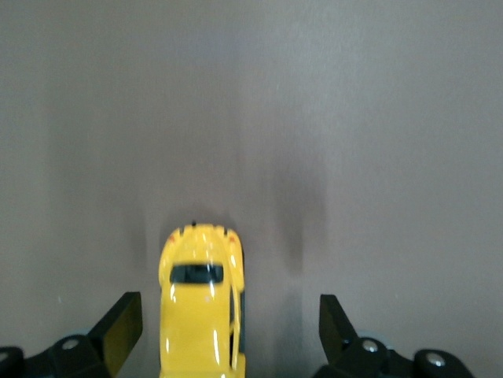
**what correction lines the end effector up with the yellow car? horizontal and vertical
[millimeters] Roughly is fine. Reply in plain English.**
The offset is 15 millimetres to the left and 21 millimetres up.

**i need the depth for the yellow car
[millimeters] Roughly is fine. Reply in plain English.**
The depth is 149 millimetres.

